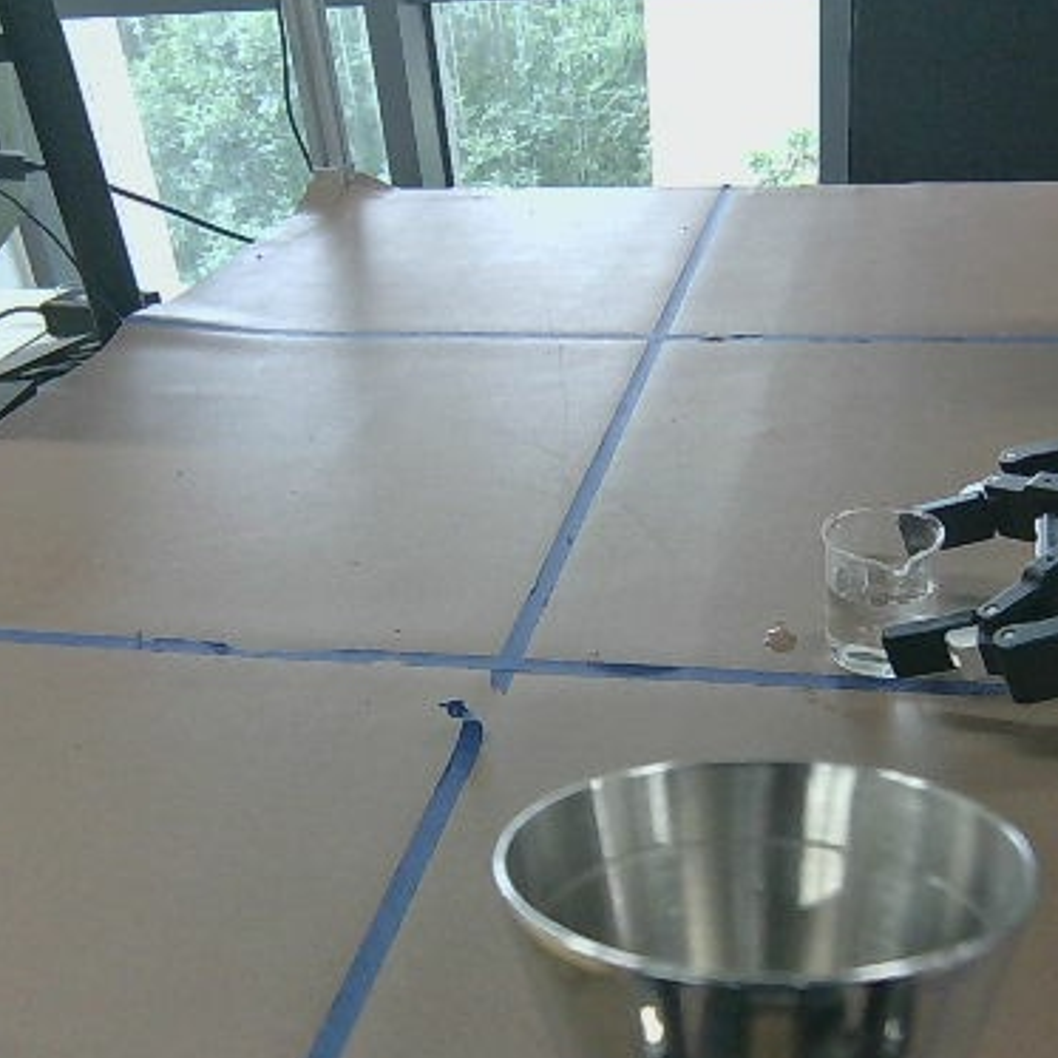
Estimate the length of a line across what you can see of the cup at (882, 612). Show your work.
Actual size: about 7.2 cm
Edges: (882, 509), (882, 676)
Size in pixels = 676 - 509 = 167 px
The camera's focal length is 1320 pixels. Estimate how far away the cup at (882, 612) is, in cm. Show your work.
Distance = focal length * actual size / size in pixels = 1320 * 7.2 / 167 = 56.9 cm
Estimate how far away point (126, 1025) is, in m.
0.414
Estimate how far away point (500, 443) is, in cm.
77.4
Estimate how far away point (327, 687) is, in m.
0.568
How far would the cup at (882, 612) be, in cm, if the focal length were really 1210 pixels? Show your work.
Distance = focal length * actual size / size in pixels = 1210 * 7.2 / 167 = 52.2 cm
